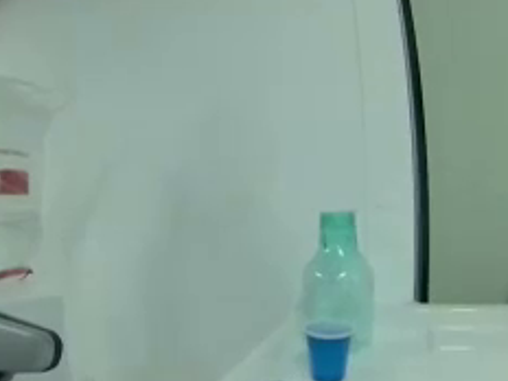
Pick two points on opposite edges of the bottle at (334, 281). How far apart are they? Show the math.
Real size: about 12.2 cm
Edge pixels: (303, 281), (373, 281)
Size in the image = 373 - 303 = 70 px
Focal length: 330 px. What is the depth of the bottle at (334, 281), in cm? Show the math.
Distance = focal length * real size / size in the image = 330 * 12.2 / 70 = 57.5 cm
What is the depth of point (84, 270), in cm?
108.2
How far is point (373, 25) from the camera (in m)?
0.641
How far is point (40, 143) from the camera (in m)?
0.722
